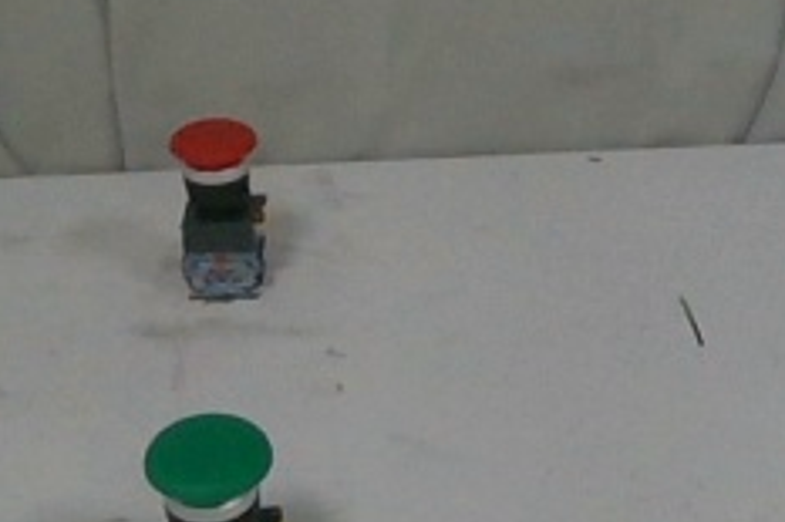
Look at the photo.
Checking the green button near (207, 463) against the red button near (217, 143), the one with less depth is the green button.
The span of the green button near (207, 463) from edge to edge is 37 mm.
